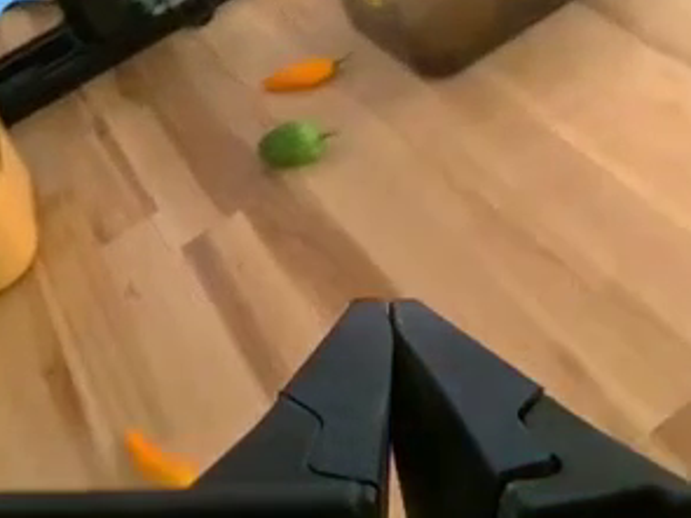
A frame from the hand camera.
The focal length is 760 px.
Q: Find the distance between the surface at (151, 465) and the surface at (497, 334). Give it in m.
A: 0.183 meters
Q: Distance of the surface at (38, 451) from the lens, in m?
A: 0.408 meters
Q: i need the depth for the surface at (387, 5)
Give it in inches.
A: 18.4 inches
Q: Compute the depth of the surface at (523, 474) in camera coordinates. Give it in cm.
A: 6.3 centimeters
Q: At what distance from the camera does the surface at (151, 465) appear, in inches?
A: 15.0 inches
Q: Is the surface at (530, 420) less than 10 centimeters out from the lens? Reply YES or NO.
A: YES
